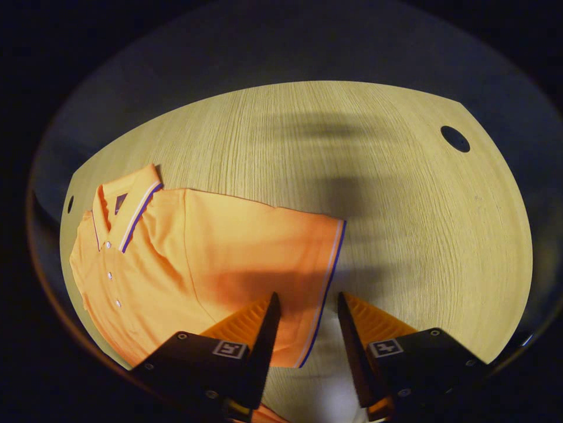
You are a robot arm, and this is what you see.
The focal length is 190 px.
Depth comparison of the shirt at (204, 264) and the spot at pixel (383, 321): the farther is the shirt at (204, 264).
